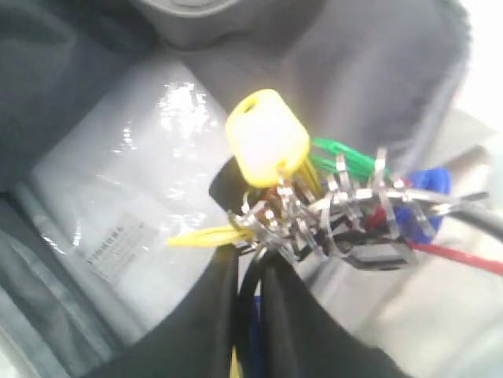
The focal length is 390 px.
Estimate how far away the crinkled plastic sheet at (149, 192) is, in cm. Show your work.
Physical size ~ 15.9 cm
Opposite edges: (71, 271), (224, 118)
Apparent size = sqrt((224 - 71)**2 + (271 - 118)**2) = 216 px
Depth = focal length * physical size / apparent size = 390 * 15.9 / 216 = 28.7 cm
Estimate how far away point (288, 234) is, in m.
0.107
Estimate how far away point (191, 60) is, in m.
0.283
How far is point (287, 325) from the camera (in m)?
0.076
